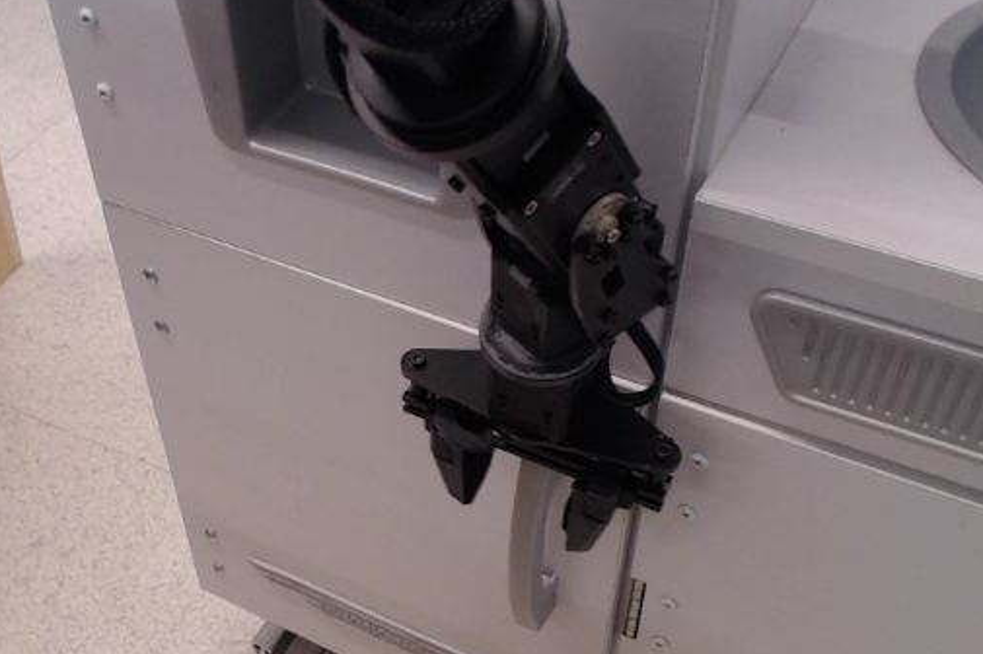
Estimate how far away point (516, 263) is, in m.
0.34
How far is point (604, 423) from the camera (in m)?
0.41
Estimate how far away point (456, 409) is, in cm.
42.7
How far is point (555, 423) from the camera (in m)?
0.39
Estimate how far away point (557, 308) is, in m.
0.34
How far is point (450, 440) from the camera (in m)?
0.43
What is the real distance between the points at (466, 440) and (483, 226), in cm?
10.1
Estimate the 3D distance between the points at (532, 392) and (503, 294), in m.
0.04
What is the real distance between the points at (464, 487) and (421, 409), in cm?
3.7
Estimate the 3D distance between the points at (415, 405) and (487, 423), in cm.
2.9
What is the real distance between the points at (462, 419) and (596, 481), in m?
0.05
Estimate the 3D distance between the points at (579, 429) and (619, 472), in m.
0.02
